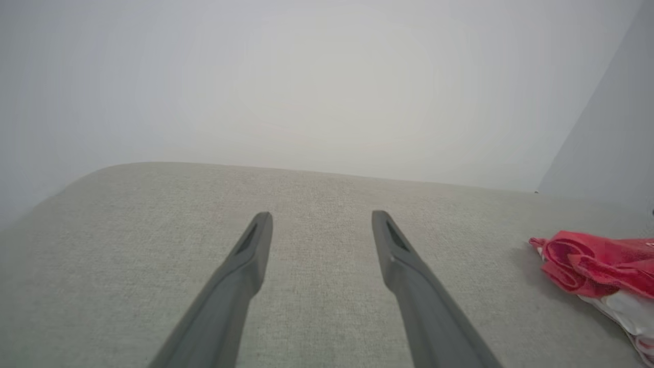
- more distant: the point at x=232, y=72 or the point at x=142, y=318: The point at x=232, y=72.
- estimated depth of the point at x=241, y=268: 0.076 m.
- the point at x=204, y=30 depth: 0.464 m.
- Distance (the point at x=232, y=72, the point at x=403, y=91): 0.365 m.
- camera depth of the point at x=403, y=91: 0.548 m.
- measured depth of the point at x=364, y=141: 0.601 m.
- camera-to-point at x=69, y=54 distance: 0.484 m.
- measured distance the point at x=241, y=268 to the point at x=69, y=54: 0.702 m.
